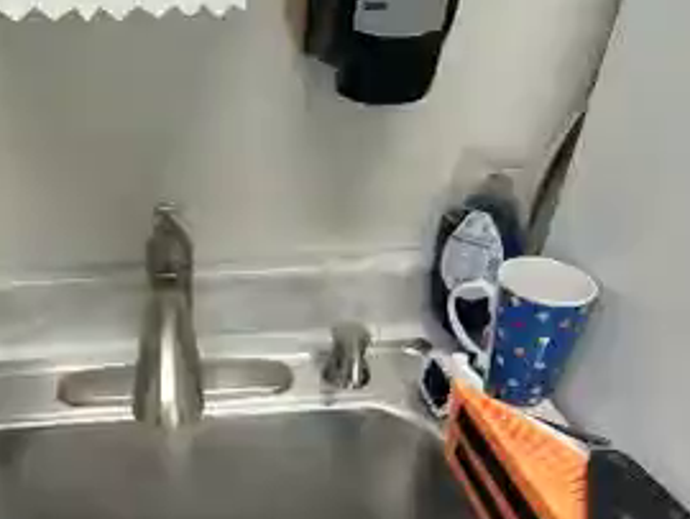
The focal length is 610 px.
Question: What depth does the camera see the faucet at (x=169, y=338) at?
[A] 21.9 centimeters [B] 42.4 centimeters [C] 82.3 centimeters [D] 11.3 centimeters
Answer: [B] 42.4 centimeters

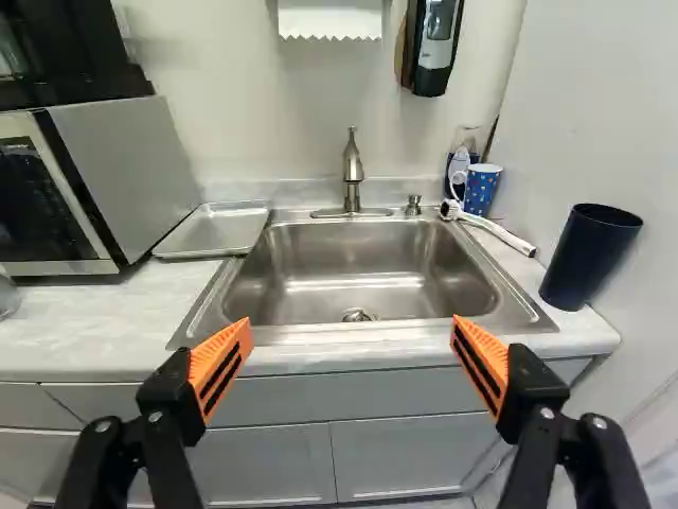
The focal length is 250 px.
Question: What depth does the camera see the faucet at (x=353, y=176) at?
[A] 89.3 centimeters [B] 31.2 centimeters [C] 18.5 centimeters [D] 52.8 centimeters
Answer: [D] 52.8 centimeters

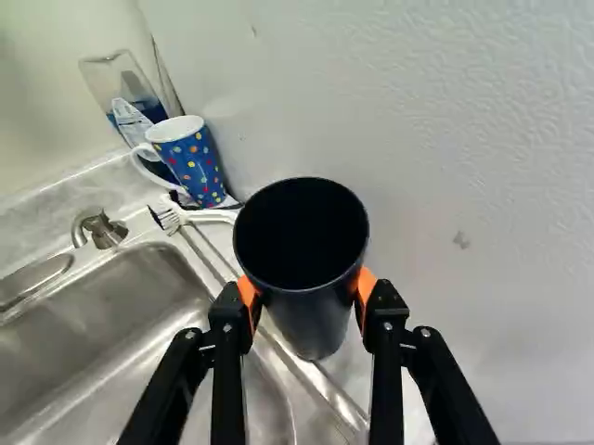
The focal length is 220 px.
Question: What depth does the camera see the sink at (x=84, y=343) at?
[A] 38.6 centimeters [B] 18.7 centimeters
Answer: [A] 38.6 centimeters

